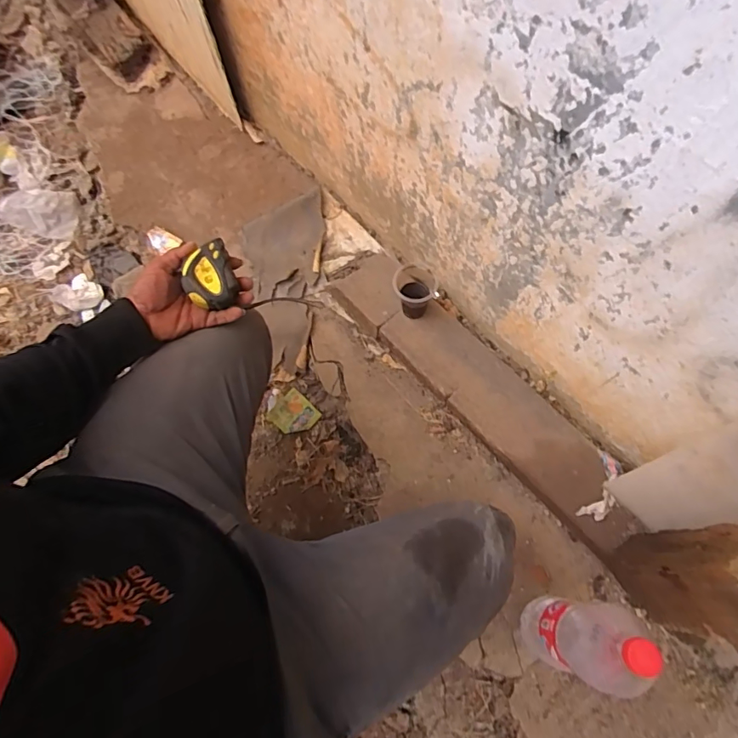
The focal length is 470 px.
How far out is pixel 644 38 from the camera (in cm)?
35.6

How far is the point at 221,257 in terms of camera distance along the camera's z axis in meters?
0.611

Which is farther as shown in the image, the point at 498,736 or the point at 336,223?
the point at 336,223

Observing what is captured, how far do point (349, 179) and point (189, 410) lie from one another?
57.5 centimetres

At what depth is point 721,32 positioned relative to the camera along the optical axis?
0.317 meters

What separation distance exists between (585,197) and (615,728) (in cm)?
73.1

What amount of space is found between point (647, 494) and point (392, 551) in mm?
392

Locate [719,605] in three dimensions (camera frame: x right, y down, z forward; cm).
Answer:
(37.1, 25.1, 49.9)

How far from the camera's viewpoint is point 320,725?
1.453 ft

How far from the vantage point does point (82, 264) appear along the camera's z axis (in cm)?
109.8

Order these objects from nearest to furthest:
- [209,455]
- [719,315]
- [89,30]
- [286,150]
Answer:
[719,315], [209,455], [286,150], [89,30]

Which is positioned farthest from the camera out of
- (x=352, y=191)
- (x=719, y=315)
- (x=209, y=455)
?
(x=352, y=191)

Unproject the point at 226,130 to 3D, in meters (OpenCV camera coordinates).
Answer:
(-0.335, -0.560, 1.118)

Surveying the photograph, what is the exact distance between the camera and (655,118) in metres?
0.387

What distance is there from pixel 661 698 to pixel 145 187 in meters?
1.346

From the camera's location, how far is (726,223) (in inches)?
15.55

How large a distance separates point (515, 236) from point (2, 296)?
1142 millimetres

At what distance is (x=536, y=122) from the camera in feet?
1.585

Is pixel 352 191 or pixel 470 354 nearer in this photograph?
pixel 470 354

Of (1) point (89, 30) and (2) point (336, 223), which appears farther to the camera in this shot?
(1) point (89, 30)

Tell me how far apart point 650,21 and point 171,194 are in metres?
0.980

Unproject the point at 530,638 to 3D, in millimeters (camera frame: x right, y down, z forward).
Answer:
(241, 402, 702)

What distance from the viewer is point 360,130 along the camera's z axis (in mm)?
764
